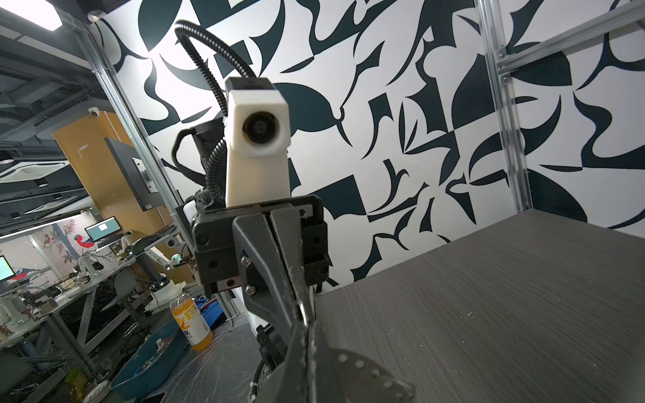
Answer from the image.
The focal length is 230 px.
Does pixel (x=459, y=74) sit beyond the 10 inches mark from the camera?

yes

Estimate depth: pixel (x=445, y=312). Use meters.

roughly 0.490 meters

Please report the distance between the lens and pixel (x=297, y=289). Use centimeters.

roughly 11.6 centimeters

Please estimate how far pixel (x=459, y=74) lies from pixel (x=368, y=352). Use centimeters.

roughly 74.8 centimeters

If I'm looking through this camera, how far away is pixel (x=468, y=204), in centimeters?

roughly 74.4 centimeters

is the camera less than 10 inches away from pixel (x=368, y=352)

no

